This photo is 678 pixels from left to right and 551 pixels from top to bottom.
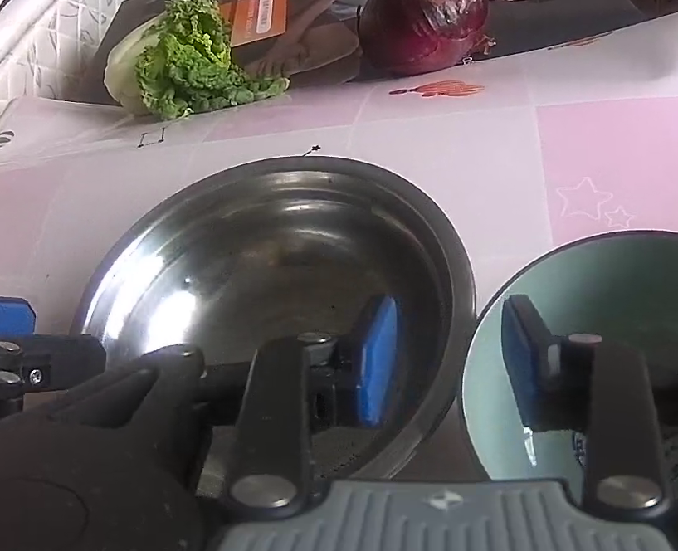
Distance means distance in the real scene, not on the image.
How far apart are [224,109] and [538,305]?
1.050 ft

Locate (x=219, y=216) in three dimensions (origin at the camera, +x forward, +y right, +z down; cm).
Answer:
(27.5, -5.4, -2.5)

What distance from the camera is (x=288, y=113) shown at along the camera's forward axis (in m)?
0.385

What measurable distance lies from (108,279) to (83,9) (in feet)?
2.279

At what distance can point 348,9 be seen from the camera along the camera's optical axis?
54.1 centimetres

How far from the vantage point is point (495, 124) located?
1.043 feet

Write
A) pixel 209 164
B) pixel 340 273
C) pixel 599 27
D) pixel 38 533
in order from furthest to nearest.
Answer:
1. pixel 599 27
2. pixel 209 164
3. pixel 340 273
4. pixel 38 533

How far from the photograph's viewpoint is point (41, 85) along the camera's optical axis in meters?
0.708

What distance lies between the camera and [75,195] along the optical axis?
0.381m

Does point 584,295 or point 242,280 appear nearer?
point 584,295

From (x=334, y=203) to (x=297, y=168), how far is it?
0.023 metres

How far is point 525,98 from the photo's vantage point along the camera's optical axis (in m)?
0.327

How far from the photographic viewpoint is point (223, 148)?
0.359 meters

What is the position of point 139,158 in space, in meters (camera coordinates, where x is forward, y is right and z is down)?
(0.384, -0.131, -0.071)

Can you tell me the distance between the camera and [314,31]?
0.531 metres

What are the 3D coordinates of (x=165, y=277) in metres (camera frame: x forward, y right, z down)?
(0.276, -0.079, 0.003)

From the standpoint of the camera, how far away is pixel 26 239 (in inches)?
14.64

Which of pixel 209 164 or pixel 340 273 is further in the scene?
pixel 209 164

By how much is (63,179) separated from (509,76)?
306 millimetres

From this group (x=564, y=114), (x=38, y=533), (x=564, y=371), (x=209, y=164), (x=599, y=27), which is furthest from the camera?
(x=599, y=27)

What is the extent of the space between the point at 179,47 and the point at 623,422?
0.453 meters

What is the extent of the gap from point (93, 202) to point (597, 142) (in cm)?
30.1
